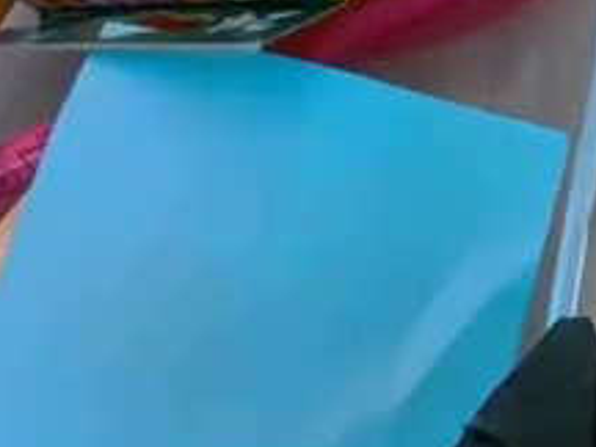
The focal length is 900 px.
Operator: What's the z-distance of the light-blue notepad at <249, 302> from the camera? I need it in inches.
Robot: about 5 inches
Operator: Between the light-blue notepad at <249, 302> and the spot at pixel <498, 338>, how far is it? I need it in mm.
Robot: about 34 millimeters
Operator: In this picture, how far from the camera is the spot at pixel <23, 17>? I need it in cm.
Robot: about 17 centimeters
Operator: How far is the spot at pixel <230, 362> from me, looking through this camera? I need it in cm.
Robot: about 13 centimeters
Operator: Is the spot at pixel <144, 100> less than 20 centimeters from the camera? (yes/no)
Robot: yes
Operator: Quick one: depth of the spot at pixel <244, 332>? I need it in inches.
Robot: about 5 inches
